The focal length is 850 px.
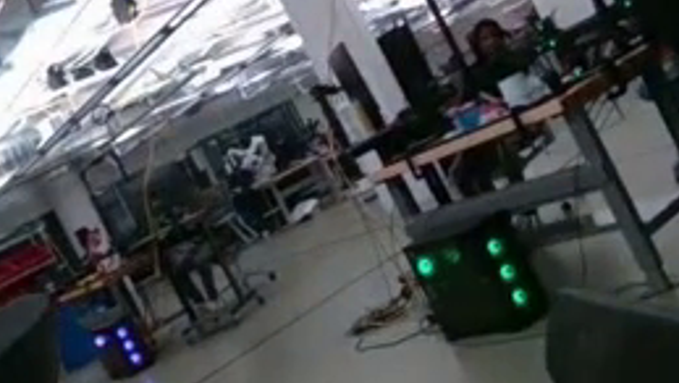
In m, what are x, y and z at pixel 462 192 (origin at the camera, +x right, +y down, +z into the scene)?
(0.546, 0.005, 3.980)

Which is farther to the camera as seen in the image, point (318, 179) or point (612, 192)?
point (318, 179)

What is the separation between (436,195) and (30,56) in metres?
2.718

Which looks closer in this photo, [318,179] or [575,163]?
[575,163]

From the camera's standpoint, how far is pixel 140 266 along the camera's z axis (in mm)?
5481

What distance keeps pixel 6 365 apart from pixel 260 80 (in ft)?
18.155

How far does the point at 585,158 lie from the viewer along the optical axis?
10.843 ft

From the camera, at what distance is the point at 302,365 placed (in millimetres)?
4608

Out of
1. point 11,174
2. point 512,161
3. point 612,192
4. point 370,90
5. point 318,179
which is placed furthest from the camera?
point 318,179

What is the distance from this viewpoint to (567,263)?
12.824ft

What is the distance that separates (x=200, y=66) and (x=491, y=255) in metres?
2.555

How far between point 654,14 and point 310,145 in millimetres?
3090

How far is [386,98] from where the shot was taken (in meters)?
4.402

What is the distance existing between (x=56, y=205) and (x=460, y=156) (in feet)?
9.071

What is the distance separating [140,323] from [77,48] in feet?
6.025

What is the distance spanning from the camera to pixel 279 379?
14.934ft

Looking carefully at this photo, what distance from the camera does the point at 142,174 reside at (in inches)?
215.48

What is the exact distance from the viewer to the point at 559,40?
11.736ft

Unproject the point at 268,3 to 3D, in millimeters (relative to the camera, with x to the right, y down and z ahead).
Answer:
(-466, -1204, 5459)

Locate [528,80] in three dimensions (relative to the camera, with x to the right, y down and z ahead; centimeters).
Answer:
(77.1, -46.5, 366.5)

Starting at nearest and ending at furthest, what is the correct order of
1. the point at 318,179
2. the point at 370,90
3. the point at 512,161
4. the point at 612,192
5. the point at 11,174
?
the point at 612,192 < the point at 512,161 < the point at 370,90 < the point at 11,174 < the point at 318,179

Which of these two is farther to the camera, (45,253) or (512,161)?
(45,253)

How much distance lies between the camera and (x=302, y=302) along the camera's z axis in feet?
17.745
